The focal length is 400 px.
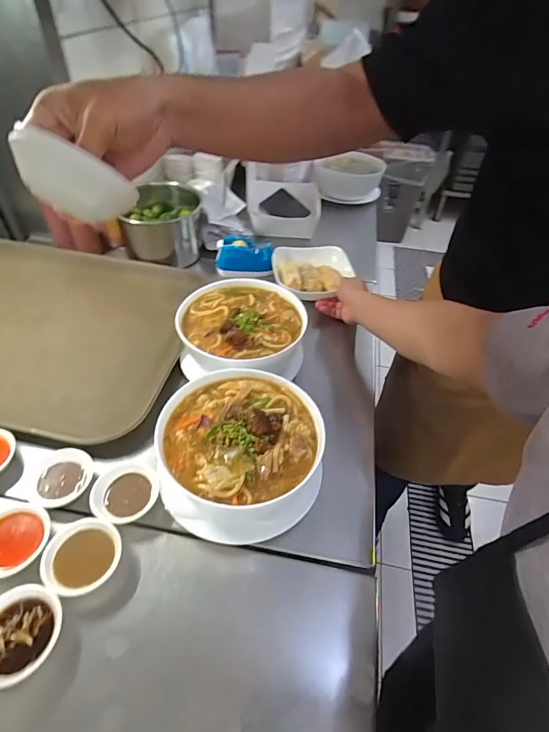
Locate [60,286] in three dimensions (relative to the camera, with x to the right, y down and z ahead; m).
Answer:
(-0.404, -0.151, 0.756)

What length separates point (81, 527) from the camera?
426mm

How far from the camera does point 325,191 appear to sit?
1045 mm

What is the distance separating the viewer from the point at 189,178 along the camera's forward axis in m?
1.039

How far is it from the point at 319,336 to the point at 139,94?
0.444 m

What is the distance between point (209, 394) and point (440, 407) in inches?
19.89

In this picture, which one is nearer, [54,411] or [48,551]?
[48,551]

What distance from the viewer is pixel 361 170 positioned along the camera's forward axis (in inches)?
40.59

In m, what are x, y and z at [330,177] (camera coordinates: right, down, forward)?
(0.141, -0.475, 1.009)

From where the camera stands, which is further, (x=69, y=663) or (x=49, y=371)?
(x=49, y=371)

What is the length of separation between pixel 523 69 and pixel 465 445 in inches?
25.53

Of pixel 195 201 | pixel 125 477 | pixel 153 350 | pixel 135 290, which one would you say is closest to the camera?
pixel 125 477

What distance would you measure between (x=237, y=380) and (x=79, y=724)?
1.149 feet

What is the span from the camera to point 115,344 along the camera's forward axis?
0.669m

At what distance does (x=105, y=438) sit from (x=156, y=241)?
1.366ft

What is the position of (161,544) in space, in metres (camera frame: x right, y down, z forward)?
(-0.124, 0.195, 0.437)

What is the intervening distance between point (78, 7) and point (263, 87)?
2.087 feet

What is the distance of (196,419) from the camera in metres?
0.469

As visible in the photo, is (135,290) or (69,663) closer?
(69,663)

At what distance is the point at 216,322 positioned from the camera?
587 millimetres

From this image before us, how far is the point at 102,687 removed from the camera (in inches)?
13.70

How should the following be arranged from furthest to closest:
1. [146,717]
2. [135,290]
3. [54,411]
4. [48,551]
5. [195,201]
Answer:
[195,201] → [135,290] → [54,411] → [48,551] → [146,717]

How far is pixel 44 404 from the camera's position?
0.557 m
